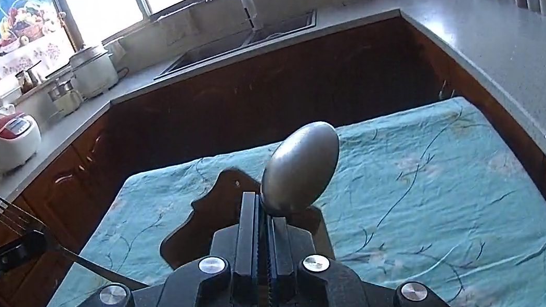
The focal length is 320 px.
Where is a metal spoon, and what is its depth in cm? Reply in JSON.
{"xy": [298, 173], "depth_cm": 9.7}
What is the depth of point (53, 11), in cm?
201.5
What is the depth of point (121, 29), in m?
2.10
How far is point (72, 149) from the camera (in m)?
1.25
